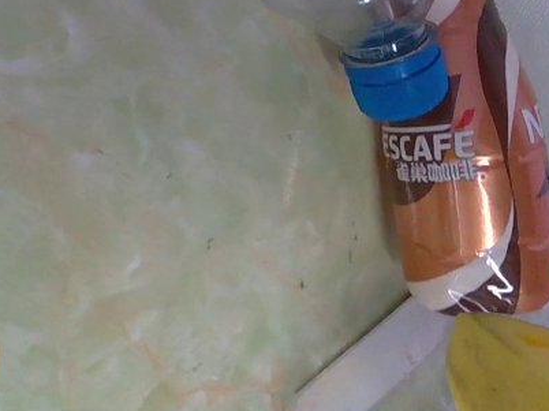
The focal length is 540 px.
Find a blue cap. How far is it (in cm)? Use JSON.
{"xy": [398, 75], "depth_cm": 16.4}
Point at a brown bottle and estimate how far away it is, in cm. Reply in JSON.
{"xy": [467, 175], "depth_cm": 18.7}
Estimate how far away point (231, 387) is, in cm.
19.0
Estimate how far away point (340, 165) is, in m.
0.214
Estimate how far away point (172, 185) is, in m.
0.163
